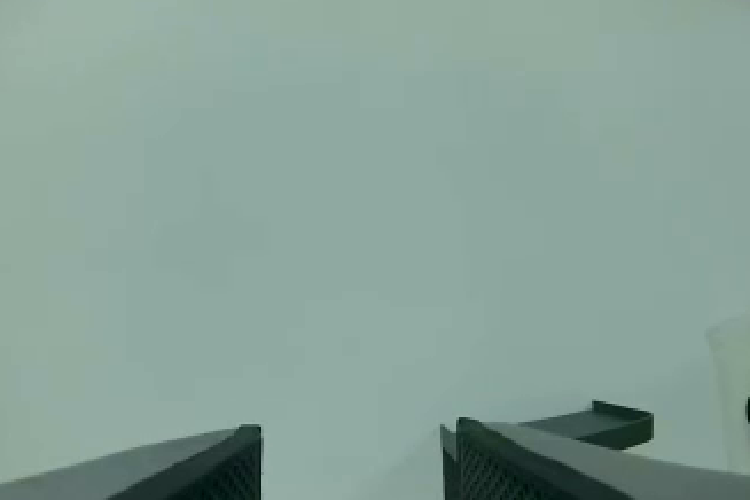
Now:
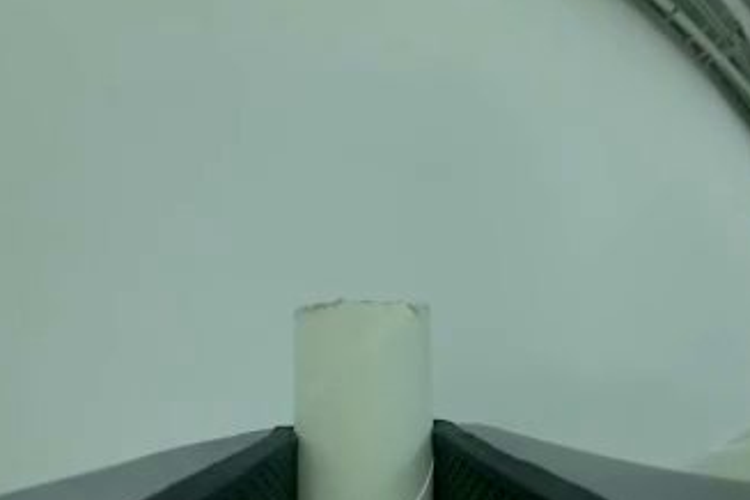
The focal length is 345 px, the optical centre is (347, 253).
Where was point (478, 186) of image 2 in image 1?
[517, 173]
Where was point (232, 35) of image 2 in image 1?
[280, 96]
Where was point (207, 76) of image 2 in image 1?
[271, 140]
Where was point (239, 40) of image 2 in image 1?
[286, 99]
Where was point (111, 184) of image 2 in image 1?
[226, 247]
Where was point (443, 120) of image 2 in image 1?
[475, 119]
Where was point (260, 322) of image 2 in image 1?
[358, 325]
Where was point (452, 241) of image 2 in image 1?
[501, 229]
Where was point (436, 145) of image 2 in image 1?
[473, 145]
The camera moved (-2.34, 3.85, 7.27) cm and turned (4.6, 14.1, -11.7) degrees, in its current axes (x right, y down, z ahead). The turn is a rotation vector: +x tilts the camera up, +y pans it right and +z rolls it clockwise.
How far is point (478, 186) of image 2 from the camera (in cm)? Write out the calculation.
Same point in image 1: (517, 173)
Lens distortion: too large to triangulate
Depth ≈ 33.3 cm
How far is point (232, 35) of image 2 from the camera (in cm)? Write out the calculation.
Same point in image 1: (280, 96)
Lens distortion: too large to triangulate
Depth ≈ 30.4 cm
